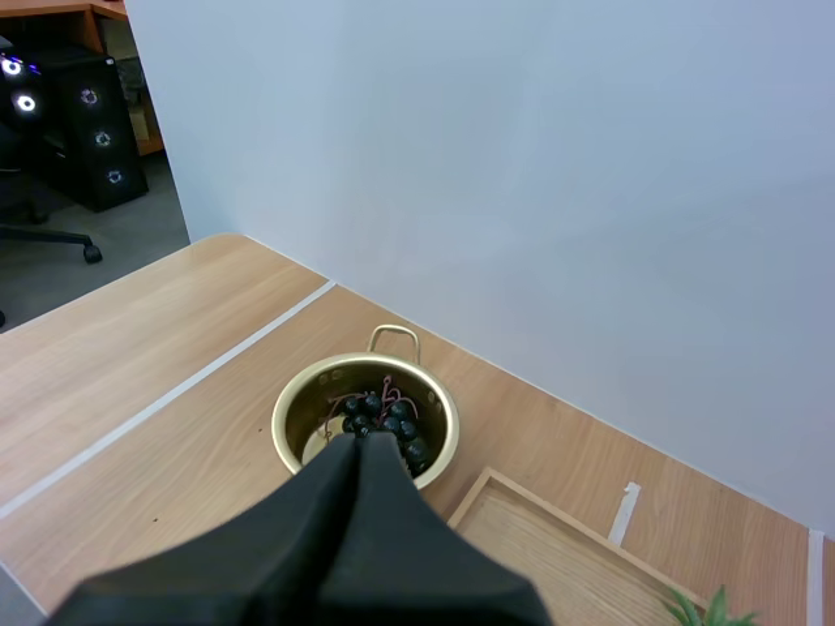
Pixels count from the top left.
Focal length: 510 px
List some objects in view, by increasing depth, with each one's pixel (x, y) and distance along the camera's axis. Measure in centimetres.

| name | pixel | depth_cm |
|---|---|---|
| wooden tray | [581, 577] | 42.7 |
| gold metal pot | [300, 408] | 48.8 |
| wooden desk | [206, 457] | 48.9 |
| wooden desk | [73, 373] | 54.9 |
| black office chair | [12, 234] | 177.4 |
| black computer tower | [69, 106] | 186.7 |

